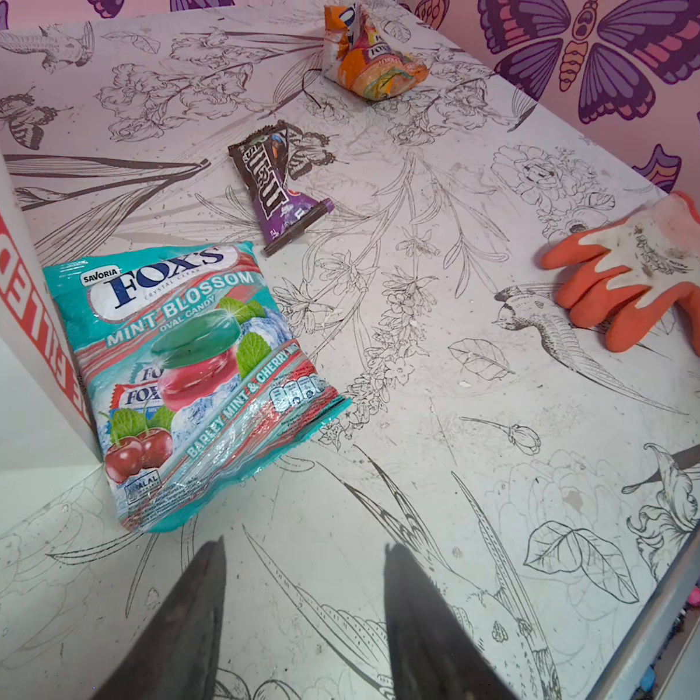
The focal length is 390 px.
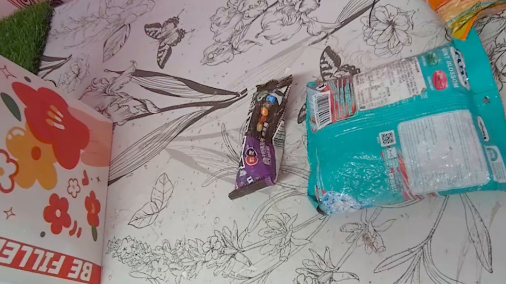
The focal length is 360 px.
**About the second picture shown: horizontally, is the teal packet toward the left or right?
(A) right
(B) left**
A

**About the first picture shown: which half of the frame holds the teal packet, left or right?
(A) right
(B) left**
B

